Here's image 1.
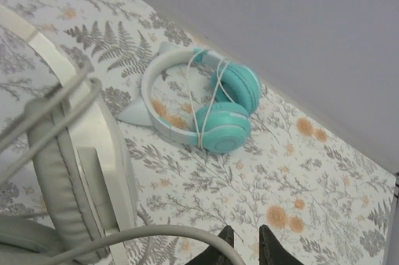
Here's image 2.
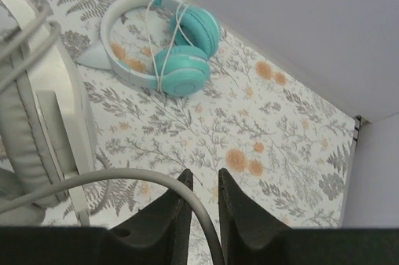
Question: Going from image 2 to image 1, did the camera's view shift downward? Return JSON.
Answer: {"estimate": "no"}

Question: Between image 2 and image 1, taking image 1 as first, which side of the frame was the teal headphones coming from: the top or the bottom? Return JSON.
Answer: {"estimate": "the bottom"}

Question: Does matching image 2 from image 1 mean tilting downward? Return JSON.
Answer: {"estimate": "yes"}

